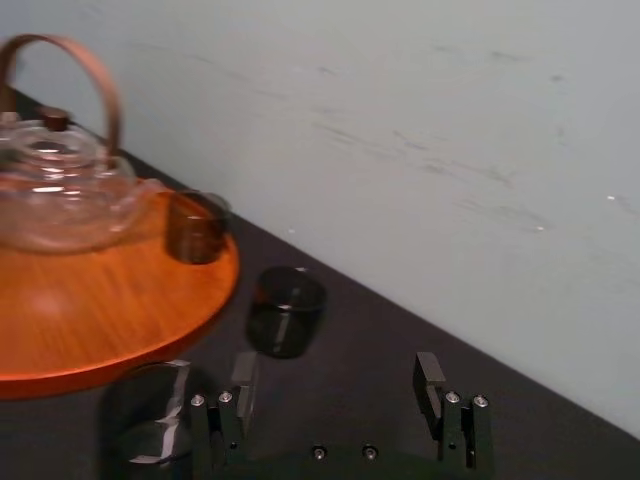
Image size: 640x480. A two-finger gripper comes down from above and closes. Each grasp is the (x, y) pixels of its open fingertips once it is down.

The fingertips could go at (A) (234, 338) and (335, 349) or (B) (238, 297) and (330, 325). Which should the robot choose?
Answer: B

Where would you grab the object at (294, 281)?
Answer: [[241, 296], [328, 325]]

